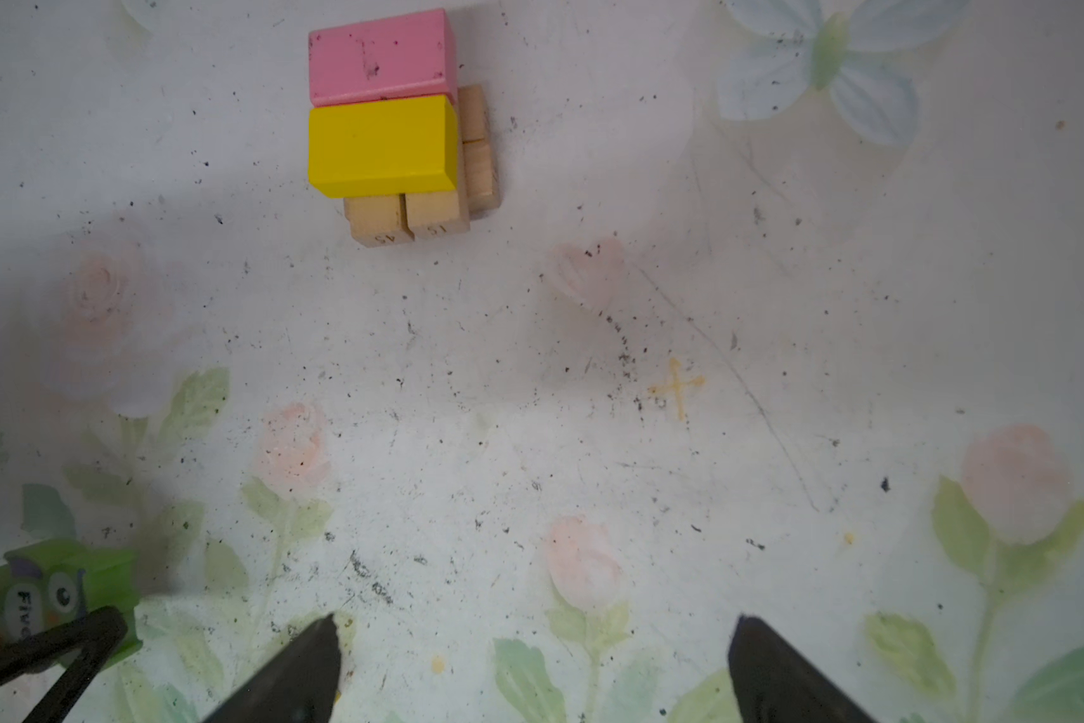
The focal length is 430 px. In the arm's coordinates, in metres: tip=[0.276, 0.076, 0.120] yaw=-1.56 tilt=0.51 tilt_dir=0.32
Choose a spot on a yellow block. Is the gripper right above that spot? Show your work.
Yellow block: at (379, 143)
Going straight down, the gripper lands at: (571, 514)
Gap right in the image ≈ -0.073 m
Gap up in the image ≈ 0.149 m
Image right, in the arm's axes = (cos(yaw), sin(yaw)) = (cos(-1.56), sin(-1.56)) = (0.011, -1.000)
Image up, in the arm's axes = (-sin(yaw), cos(yaw)) = (1.000, 0.011)
Move = gap right · image right + gap up · image up = -0.073 · (0.011, -1.000) + 0.149 · (1.000, 0.011) = (0.148, 0.075) m
Target = tip + move = (0.276, 0.076) + (0.148, 0.075) = (0.424, 0.151) m
Length of the move = √(0.148² + 0.075²) = 0.166 m
Lined up (within 0.02 m)? 0.166 ≥ 0.02, so no
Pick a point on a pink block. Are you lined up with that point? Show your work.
Pink block: at (377, 56)
Going straight down, the gripper lands at: (571, 514)
Gap right in the image ≈ -0.074 m
Gap up in the image ≈ 0.182 m
Image right, in the arm's axes = (cos(yaw), sin(yaw)) = (cos(-1.56), sin(-1.56)) = (0.011, -1.000)
Image up, in the arm's axes = (-sin(yaw), cos(yaw)) = (1.000, 0.011)
Move = gap right · image right + gap up · image up = -0.074 · (0.011, -1.000) + 0.182 · (1.000, 0.011) = (0.181, 0.076) m
Target = tip + move = (0.276, 0.076) + (0.181, 0.076) = (0.457, 0.152) m
Length of the move = √(0.181² + 0.076²) = 0.196 m
Lined up (within 0.02 m)? 0.196 ≥ 0.02, so no
